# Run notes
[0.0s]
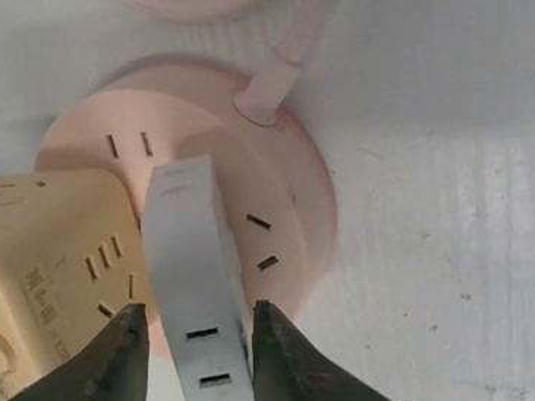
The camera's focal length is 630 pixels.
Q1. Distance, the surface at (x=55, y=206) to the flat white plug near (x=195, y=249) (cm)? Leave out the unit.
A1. 4.9

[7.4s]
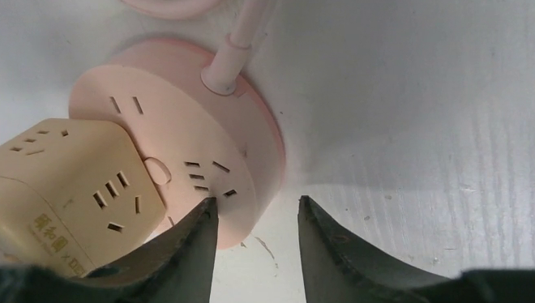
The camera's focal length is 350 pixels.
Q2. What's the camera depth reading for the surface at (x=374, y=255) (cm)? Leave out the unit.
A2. 8.3

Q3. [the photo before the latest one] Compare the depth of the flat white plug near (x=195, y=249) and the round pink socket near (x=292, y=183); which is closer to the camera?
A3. flat white plug

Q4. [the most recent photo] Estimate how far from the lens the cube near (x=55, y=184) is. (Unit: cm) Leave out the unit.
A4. 11.9

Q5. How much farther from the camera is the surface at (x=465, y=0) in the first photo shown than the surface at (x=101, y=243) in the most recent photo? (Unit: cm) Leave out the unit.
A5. 3.3

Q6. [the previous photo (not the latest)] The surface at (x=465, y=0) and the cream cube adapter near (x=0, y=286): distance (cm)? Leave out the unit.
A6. 13.6

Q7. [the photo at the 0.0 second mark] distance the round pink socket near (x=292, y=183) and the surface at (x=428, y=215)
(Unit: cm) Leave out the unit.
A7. 4.3

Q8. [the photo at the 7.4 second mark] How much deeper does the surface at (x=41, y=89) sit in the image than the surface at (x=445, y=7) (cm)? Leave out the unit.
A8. 11.5

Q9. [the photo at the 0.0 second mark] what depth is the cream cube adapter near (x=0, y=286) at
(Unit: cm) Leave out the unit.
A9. 14.7

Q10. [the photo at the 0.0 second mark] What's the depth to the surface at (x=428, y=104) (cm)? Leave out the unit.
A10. 18.0

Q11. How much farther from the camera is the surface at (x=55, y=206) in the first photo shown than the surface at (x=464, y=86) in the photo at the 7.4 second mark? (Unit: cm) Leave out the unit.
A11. 5.5

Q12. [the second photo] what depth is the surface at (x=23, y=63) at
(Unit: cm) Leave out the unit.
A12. 21.0

